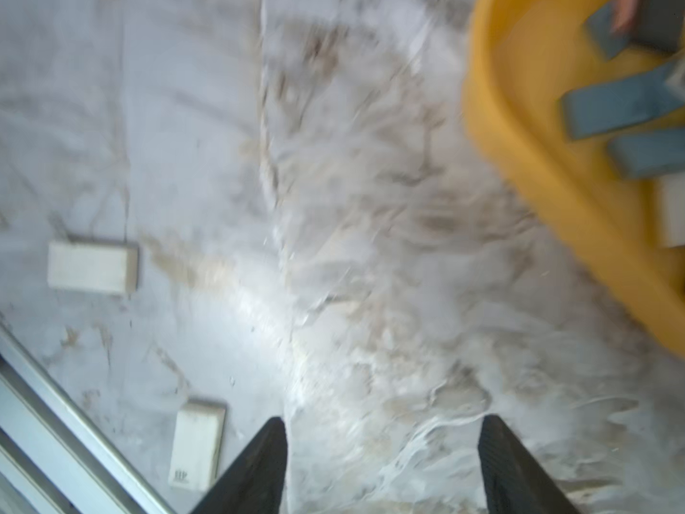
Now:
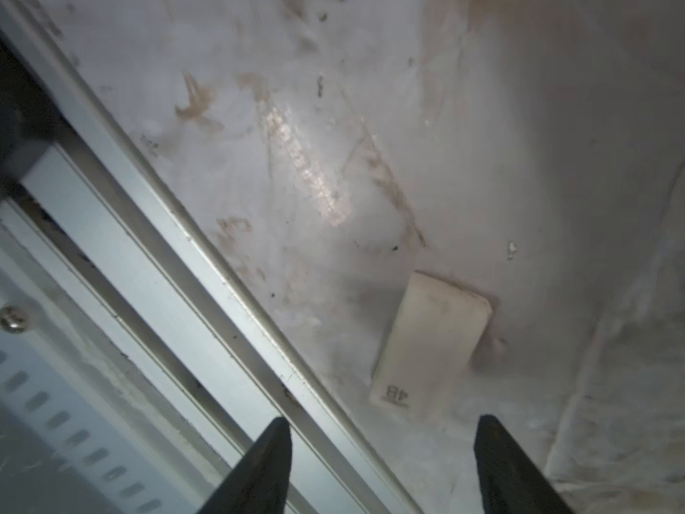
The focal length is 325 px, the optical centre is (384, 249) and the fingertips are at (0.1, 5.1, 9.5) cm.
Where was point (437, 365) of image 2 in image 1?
[198, 452]
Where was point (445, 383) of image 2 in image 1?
[205, 462]
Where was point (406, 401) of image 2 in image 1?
[187, 478]
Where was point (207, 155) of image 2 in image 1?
[76, 361]
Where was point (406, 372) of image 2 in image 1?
[183, 460]
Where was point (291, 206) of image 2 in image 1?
[121, 378]
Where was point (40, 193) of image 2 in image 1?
out of view
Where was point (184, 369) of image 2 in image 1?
[61, 495]
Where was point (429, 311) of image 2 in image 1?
[188, 423]
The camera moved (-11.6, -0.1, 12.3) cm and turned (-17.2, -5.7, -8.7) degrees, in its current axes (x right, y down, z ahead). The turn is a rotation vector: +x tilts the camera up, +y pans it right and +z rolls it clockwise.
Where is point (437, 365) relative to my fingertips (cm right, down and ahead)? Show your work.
Same point in image 1: (198, 452)
Lens distortion: small
Corrected for the turn = (198, 452) rotated by (17.2, 5.7, 8.7) degrees = (239, 307)
Shift in x = 239 - 437 = -198 px
Pixels from centre = 239 - 384 = -145 px
Depth = (focal length × move right - pixels from centre × move ahead) / shift = (325 × (-11.6) - (-145) × 12.3) / (-198) = (-3770 - (-1783.5)) / (-198) = -1986.5 / (-198) = 10.0 cm
Right of the camera ≈ 1.7 cm
Down from the camera ≈ 3.4 cm
From the fingertips = (right, down, depth) - fingertips = (1.7, 3.4, 10.0) - (0.1, 5.1, 9.5) = (1.6, -1.7, 0.5) cm
Would closing now pinch that exact spot? maybe
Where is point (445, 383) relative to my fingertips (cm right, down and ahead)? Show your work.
Same point in image 1: (205, 462)
Lens distortion: small
Corrected for the turn = (205, 462) rotated by (17.2, 5.7, 8.7) degrees = (245, 315)
Shift in x = 245 - 445 = -200 px
Pixels from centre = 245 - 384 = -139 px
Depth = (focal length × move right - pixels from centre × move ahead) / shift = (325 × (-11.6) - (-139) × 12.3) / (-200) = (-3770 - (-1709.7)) / (-200) = -2060.3 / (-200) = 10.3 cm
Right of the camera ≈ 1.9 cm
Down from the camera ≈ 4.0 cm
From the fingertips = (right, down, depth) - fingertips = (1.9, 4.0, 10.3) - (0.1, 5.1, 9.5) = (1.8, -1.1, 0.8) cm
Would closing now pinch that exact spot? maybe
